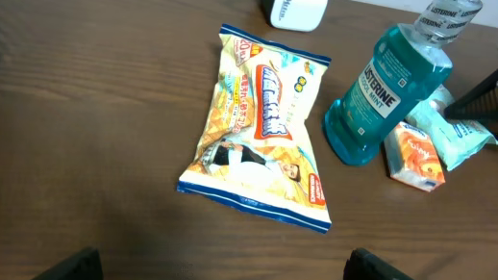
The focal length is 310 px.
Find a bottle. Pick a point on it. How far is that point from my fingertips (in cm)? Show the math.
Where the fingertips would meet: pixel (218, 265), depth ≈ 9.5 cm
Bottle: pixel (408, 68), depth ≈ 26.1 cm
Forward = object depth - fingertip depth = 26.1 - 9.5 = 16.6 cm
Right of the fingertips ≈ 15.8 cm
Down from the fingertips ≈ -10.6 cm
Distance = sqrt(forward^2 + right^2 + down^2) = sqrt(16.6^2 + 15.8^2 + (-10.6)^2) = 25.2 cm
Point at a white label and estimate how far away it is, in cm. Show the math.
Pixel: (383, 99)
Edge pixels: (367, 98), (385, 84)
Apparent span = sqrt((385 - 367)^2 + (98 - 84)^2) = 23 px
Real span ≈ 2.0 cm
Distance from the camera = focal length * real span / apparent span = 310 * 2.0 / 23 = 27.0 cm
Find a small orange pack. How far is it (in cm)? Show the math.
Pixel: (414, 165)
Edge pixels: (388, 162), (434, 152)
Apparent span = sqrt((434 - 388)^2 + (162 - 152)^2) = 47 px
Real span ≈ 5.4 cm
Distance from the camera = focal length * real span / apparent span = 310 * 5.4 / 47 = 35.6 cm
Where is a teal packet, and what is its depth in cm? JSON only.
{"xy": [460, 136], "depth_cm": 37.1}
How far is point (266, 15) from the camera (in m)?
0.51
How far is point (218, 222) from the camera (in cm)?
26.1
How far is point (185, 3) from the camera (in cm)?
47.0
